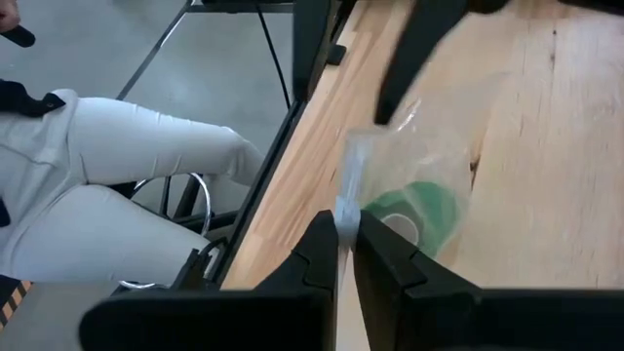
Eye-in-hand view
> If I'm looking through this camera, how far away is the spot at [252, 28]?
I'd say 1.692 m.
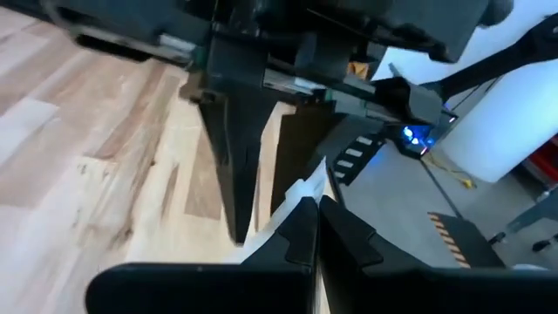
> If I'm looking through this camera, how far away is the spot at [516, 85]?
I'd say 2.756 m.
